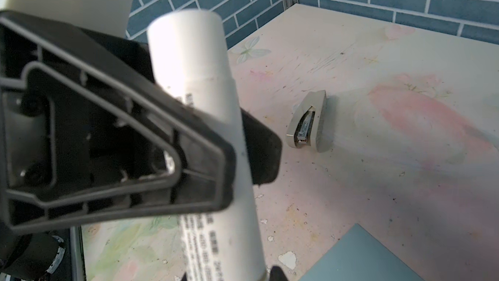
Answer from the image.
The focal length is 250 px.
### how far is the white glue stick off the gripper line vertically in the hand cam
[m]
up: 0.036 m

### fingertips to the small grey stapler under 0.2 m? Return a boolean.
false

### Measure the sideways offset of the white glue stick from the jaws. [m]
left: 0.001 m

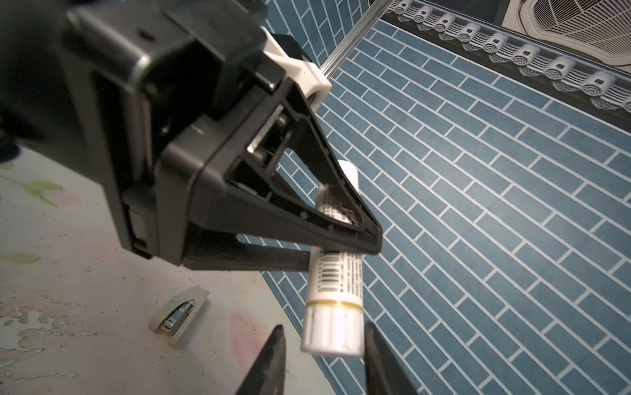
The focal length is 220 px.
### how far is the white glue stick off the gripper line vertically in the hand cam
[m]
up: 0.016 m

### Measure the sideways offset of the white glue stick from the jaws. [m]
right: 0.006 m

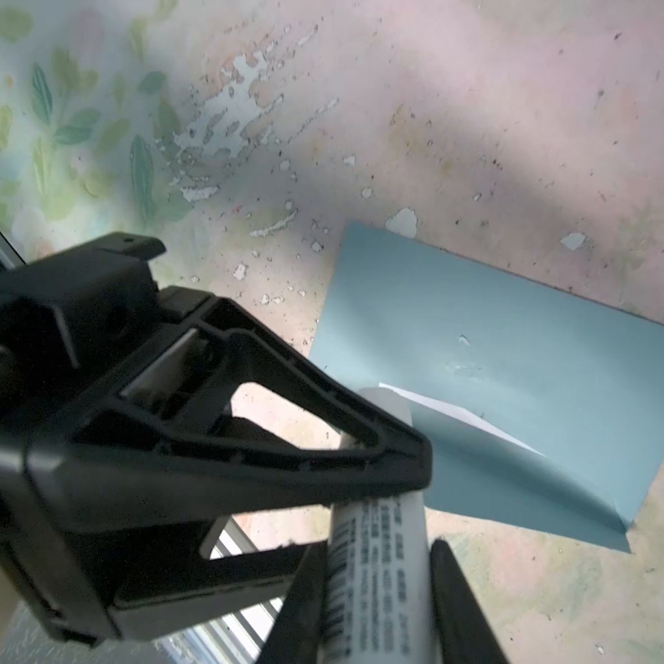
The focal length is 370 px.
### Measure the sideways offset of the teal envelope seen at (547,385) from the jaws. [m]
right: 0.107 m

